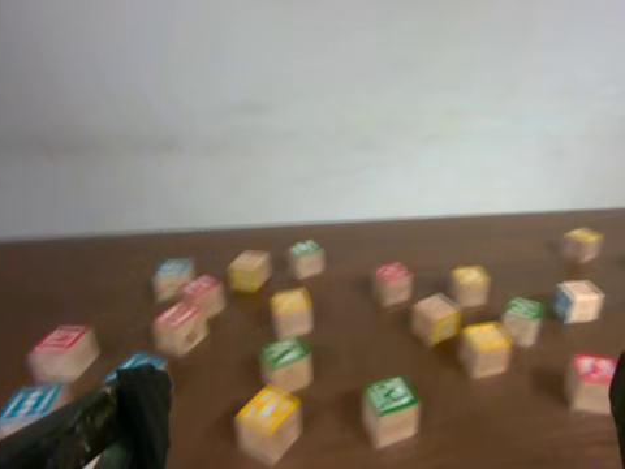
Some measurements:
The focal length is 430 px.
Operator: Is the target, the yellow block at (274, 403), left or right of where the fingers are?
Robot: left
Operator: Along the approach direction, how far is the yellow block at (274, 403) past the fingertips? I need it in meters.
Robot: approx. 0.141 meters
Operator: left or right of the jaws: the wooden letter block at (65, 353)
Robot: left
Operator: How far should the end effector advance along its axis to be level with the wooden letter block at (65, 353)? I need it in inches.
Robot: approx. 7.5 inches
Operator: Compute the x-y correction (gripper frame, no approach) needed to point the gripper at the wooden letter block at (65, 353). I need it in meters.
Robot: left by 0.250 meters, down by 0.162 meters
